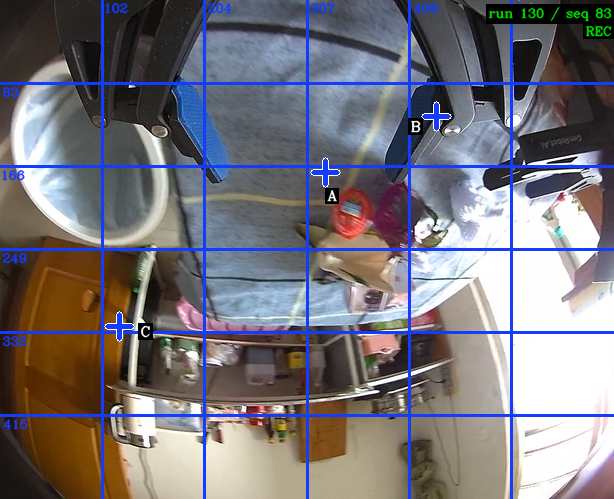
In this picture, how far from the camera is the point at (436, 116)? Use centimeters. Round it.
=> 6 centimeters
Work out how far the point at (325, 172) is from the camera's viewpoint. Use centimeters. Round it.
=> 20 centimeters
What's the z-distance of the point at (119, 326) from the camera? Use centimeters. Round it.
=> 82 centimeters
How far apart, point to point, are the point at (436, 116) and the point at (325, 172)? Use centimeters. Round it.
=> 14 centimeters
